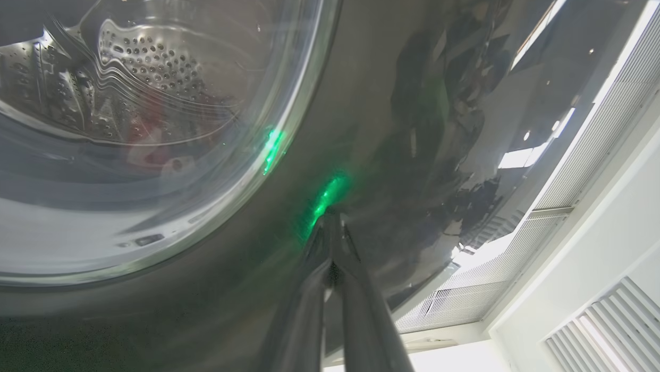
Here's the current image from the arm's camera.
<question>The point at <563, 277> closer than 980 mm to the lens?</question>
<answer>No</answer>
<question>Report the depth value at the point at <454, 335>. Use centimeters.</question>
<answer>I'd estimate 258.5 cm.</answer>
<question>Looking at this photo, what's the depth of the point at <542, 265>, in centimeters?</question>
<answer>Approximately 209.7 cm.</answer>
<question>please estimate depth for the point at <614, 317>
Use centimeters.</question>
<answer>Roughly 161.7 cm.</answer>
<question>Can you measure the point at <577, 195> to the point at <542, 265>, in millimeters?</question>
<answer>I'd say 684 mm.</answer>
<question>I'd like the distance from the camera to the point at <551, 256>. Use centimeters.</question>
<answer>Around 201.3 cm.</answer>
